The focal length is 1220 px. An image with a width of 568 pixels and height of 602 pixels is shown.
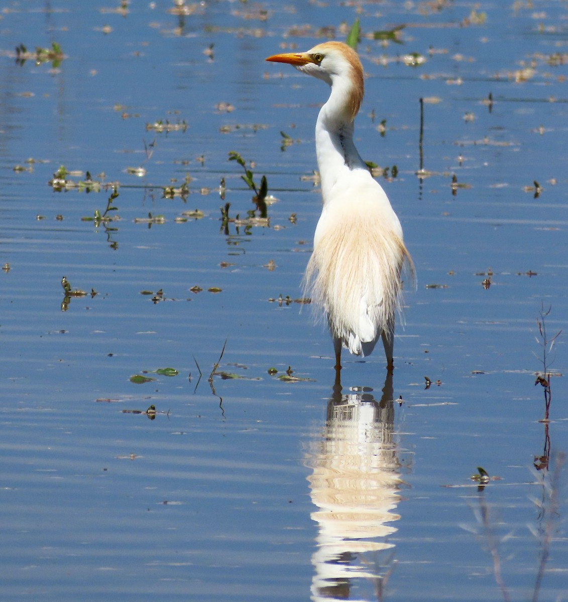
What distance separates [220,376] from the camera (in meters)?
6.98

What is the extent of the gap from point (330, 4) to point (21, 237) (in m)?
26.1

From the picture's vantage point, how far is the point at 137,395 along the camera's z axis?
6.58m

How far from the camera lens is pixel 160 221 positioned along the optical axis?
1087cm

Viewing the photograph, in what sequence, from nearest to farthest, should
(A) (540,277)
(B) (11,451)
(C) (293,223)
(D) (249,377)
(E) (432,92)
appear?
(B) (11,451)
(D) (249,377)
(A) (540,277)
(C) (293,223)
(E) (432,92)

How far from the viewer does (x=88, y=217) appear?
1084cm

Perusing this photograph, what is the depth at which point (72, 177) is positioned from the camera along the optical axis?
1243 centimetres

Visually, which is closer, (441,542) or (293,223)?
(441,542)

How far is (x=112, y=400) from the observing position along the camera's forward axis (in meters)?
6.46

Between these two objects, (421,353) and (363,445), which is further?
(421,353)

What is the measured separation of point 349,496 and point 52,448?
57.6 inches

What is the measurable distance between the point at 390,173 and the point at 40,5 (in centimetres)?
2002

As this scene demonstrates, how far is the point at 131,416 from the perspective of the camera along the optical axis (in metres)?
6.24

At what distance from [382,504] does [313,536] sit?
1.47 ft

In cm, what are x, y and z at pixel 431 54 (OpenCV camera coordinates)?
(285, -476, 2362)

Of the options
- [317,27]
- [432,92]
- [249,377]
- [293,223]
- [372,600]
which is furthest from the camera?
[317,27]

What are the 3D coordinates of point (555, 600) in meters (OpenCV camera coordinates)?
(0.98, 1.09, 4.43)

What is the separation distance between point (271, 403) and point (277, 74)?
1502 cm

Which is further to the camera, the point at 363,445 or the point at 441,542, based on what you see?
the point at 363,445

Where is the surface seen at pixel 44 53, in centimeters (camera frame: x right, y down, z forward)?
(-410, -424, 2095)

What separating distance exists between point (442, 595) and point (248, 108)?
13286 mm

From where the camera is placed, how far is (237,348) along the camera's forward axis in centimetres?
756

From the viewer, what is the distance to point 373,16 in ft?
101
